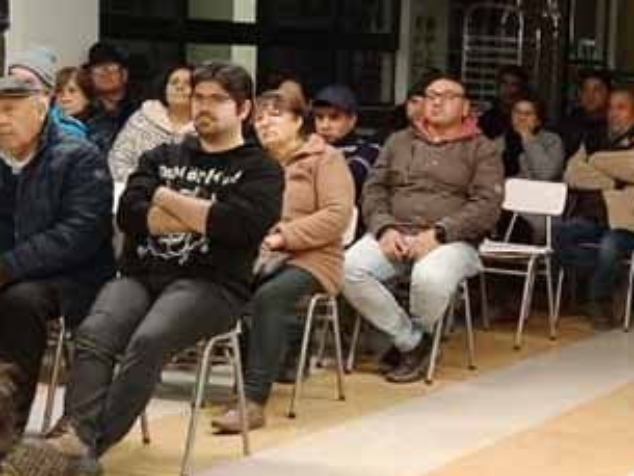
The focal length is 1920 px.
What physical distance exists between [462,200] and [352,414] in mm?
1492

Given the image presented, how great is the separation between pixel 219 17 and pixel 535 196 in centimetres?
260

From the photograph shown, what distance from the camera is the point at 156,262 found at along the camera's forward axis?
6.20 m

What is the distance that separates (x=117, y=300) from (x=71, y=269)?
11.0 inches

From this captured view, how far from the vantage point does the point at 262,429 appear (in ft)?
22.6

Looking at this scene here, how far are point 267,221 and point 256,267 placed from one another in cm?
85

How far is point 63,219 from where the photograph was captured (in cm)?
628

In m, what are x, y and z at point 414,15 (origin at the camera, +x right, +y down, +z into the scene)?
(0.64, -1.44, 12.57)

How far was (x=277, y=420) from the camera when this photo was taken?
7.04 meters

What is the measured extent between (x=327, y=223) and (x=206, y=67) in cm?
95

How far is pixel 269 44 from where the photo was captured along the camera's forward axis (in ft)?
36.3

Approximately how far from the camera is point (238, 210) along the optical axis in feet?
19.9

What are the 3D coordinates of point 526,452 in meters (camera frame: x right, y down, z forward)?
(0.72, 0.74, 6.61)

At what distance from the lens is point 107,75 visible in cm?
911

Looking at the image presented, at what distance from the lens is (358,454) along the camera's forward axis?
21.4ft

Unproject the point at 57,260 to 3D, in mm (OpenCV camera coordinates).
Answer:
(-794, 74, 6218)

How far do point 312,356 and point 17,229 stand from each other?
2.09 metres

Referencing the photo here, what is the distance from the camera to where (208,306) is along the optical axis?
6087mm
